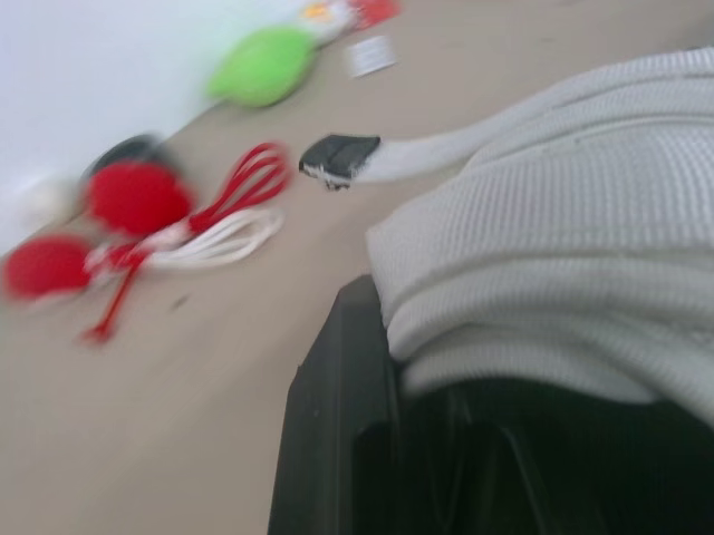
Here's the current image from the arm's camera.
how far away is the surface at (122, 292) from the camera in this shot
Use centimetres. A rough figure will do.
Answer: Approx. 33 cm.
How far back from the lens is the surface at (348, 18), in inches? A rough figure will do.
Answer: Approx. 19 in.
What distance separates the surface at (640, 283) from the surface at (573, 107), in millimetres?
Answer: Approx. 29 mm.
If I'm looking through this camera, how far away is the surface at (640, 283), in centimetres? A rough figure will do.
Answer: Approx. 7 cm.
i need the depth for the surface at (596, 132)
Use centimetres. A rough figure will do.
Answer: Approx. 7 cm.
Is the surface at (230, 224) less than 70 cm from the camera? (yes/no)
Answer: Yes.
